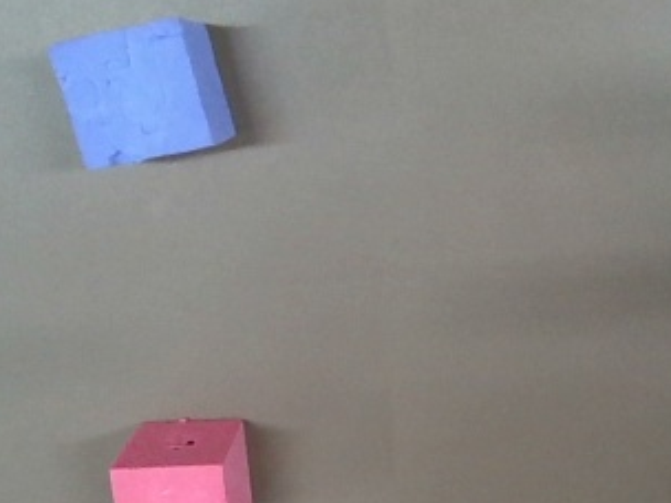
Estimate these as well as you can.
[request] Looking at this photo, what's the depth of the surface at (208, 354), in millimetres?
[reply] 509 millimetres, roughly.
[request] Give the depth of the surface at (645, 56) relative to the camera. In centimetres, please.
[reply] It's 45.1 centimetres away.
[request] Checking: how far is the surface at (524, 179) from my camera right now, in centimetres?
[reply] It's roughly 47.1 centimetres from the lens.
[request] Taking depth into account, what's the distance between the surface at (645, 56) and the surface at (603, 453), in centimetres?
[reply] The distance is about 23.5 centimetres.
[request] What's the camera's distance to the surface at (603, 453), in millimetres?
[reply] Its depth is about 503 millimetres.
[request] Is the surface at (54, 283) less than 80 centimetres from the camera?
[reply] yes
